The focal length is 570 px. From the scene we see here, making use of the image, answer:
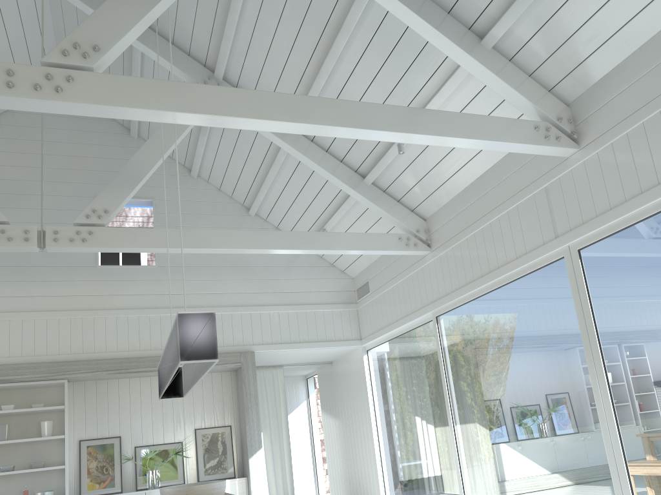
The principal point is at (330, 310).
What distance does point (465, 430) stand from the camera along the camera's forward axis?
238 inches

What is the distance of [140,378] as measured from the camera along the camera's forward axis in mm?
7627

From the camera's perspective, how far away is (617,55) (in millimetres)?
3997

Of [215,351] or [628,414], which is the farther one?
[628,414]

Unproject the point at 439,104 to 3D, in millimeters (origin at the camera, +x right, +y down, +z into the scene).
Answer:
(960, -1809, 4994)

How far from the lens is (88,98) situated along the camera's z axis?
3184 millimetres

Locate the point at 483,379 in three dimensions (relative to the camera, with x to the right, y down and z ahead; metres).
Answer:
(1.54, 0.70, 5.70)

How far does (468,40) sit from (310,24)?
4.93 feet

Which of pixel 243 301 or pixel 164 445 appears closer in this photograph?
pixel 164 445

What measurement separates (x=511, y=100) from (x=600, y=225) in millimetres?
1183

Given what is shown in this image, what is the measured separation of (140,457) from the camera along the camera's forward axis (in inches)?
290

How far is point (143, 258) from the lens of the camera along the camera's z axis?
36.5 ft

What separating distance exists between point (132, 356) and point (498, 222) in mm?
4784

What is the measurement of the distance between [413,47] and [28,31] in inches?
188

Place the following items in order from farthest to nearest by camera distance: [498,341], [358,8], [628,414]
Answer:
[498,341] → [358,8] → [628,414]

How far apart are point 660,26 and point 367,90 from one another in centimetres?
245

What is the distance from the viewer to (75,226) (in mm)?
5250

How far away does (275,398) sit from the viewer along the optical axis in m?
9.15

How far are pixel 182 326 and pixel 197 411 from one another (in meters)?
5.01

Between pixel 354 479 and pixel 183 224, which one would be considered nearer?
pixel 183 224

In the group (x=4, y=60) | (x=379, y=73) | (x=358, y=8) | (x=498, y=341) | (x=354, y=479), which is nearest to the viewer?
(x=358, y=8)

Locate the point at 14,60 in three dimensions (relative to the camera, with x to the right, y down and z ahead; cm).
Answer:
(-384, -303, 691)

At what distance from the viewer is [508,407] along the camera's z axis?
17.6ft
